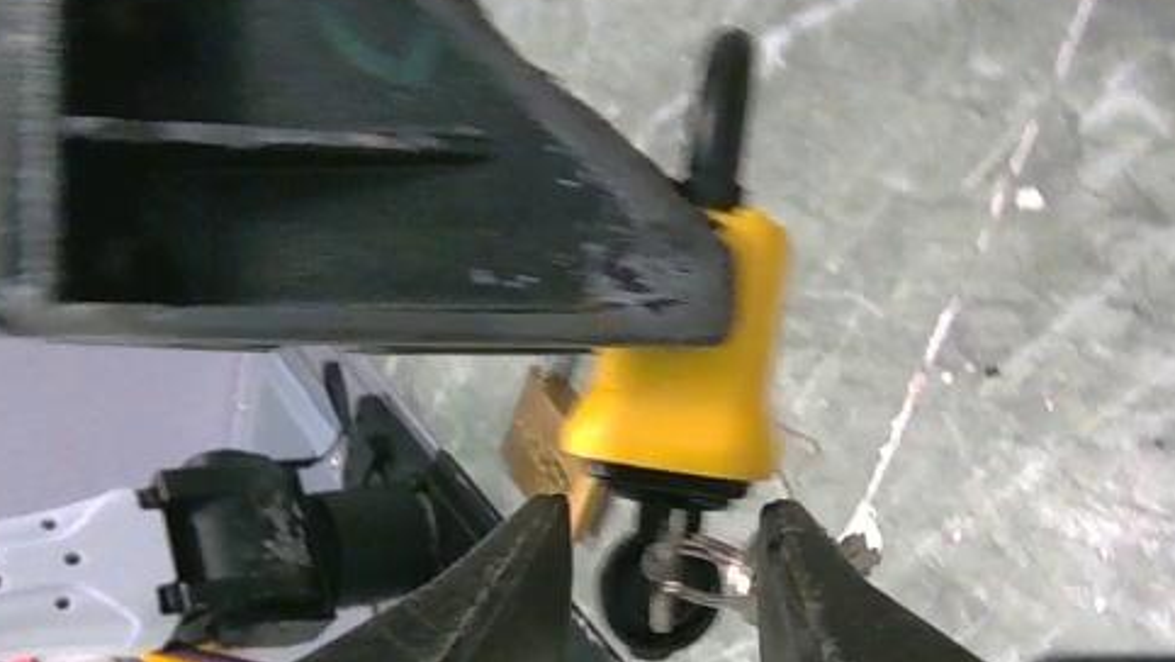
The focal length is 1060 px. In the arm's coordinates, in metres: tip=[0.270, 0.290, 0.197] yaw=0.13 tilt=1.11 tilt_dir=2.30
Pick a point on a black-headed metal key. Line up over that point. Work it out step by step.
Black-headed metal key: at (650, 587)
Spot straight below the gripper: (666, 519)
Offset right in the image ≈ -0.025 m
Offset up in the image ≈ -0.017 m
Image right, in the arm's axes = (cos(yaw), sin(yaw)) = (cos(0.13), sin(0.13)) = (0.992, 0.130)
Image up, in the arm's axes = (-sin(yaw), cos(yaw)) = (-0.130, 0.992)
Move = offset right × image right + offset up × image up = -0.025 × (0.992, 0.130) + (-0.017) × (-0.130, 0.992) = (-0.023, -0.020) m
Target = tip + move = (0.270, 0.290) + (-0.023, -0.020) = (0.247, 0.270) m
Distance to move = √((-0.023)² + (-0.020)²) = 0.030 m
Lined up before moving (within 0.02 m)? 0.030 ≥ 0.02, so no
